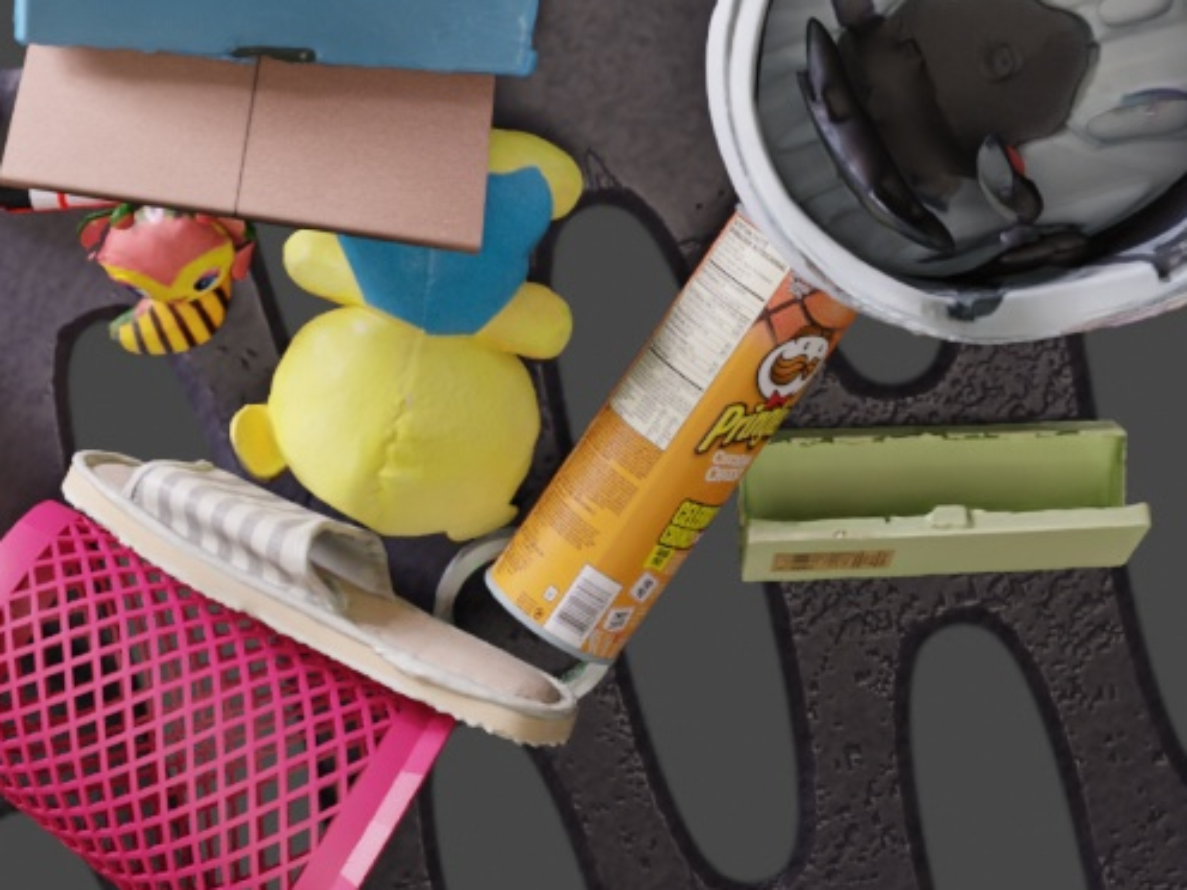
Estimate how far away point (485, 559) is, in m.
1.10
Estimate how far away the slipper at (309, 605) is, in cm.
104.2
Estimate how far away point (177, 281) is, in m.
1.03
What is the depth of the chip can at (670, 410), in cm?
103.2
